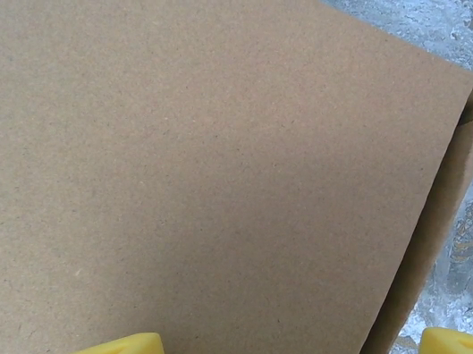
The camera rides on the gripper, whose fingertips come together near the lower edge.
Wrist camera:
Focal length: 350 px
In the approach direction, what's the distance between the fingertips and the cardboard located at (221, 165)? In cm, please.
2.7 centimetres

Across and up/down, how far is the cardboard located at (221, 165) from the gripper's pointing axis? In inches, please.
0.8 inches left, then 1.7 inches up

